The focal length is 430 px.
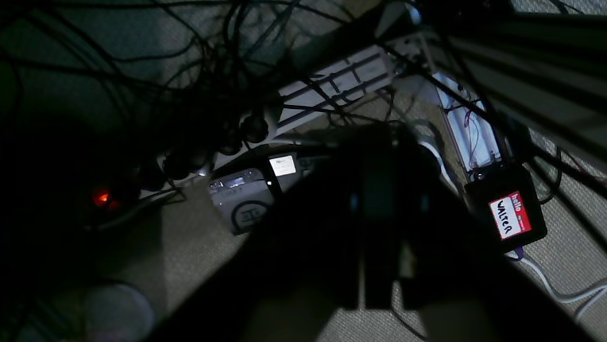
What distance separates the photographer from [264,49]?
1.842 feet

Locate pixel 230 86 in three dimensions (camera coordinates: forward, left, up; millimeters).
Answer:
(575, 90, 108)

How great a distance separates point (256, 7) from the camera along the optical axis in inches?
21.44

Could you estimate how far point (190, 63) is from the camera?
570 millimetres

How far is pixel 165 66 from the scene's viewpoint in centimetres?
57.3

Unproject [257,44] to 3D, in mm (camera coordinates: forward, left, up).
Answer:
(560, 54, 157)

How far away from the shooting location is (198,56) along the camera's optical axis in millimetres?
566

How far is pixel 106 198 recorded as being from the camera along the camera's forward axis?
0.63 m

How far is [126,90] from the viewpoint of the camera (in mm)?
586

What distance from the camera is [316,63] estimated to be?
1.855 ft

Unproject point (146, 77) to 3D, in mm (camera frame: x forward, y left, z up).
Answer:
(580, 191, 116)

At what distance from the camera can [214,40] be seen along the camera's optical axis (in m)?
0.56
